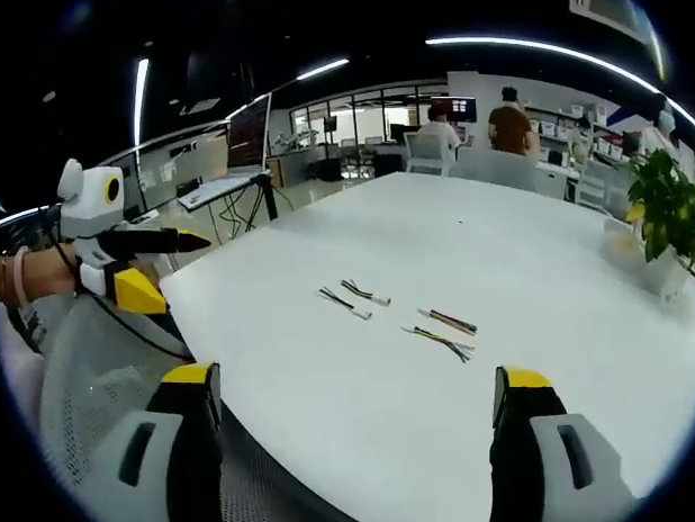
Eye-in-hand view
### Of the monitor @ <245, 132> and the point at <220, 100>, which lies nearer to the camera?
The monitor @ <245, 132> is nearer.

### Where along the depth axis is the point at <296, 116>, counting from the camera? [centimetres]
568.8 centimetres, roughly.

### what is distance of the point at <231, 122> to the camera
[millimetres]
I'd say 753 millimetres.

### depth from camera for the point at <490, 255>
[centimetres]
The camera is 39.3 centimetres from the point at <490, 255>.

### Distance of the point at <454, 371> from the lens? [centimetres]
Close to 21.0 centimetres.

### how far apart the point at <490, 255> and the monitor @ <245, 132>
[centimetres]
Around 79.5 centimetres, point to point.

